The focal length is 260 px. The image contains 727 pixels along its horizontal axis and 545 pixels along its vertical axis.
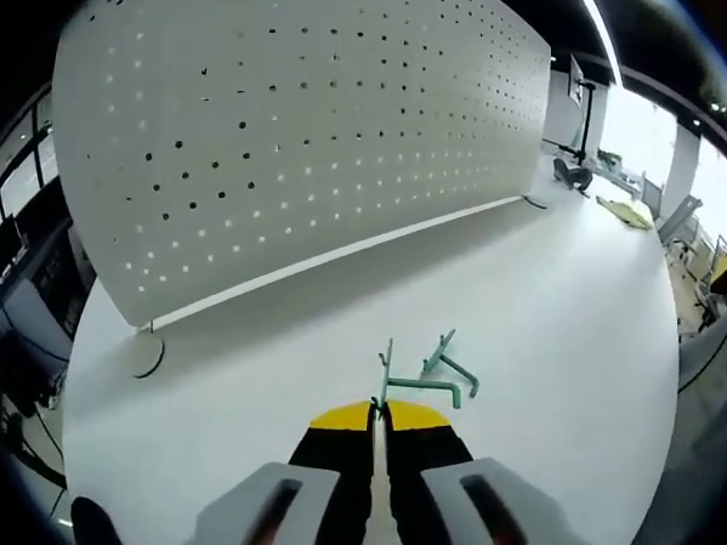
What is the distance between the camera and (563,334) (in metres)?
0.187

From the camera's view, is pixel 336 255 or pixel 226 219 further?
pixel 336 255

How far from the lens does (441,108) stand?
0.241 meters

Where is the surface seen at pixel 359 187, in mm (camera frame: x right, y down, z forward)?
(-4, -86, 250)

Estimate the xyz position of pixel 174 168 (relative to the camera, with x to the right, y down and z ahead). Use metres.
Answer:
(-0.143, -0.079, 0.142)

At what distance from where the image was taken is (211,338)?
191 mm

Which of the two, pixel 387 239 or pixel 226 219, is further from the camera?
pixel 387 239

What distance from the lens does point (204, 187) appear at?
6.53 inches

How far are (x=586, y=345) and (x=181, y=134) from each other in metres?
0.394

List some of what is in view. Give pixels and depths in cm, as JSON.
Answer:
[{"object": "white pegboard", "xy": [294, 142], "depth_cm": 18.8}, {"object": "white desk", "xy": [561, 324], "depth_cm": 19.7}, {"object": "green hook", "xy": [420, 384], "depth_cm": 16.1}]

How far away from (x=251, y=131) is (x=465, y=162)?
0.898ft

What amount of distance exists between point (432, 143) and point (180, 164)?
258mm

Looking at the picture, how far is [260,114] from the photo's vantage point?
0.159 meters

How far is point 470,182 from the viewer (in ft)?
1.119

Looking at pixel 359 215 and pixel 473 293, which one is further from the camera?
pixel 359 215

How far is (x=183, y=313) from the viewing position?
0.685 ft

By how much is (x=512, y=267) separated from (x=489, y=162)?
183 millimetres

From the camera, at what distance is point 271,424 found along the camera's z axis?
0.454ft
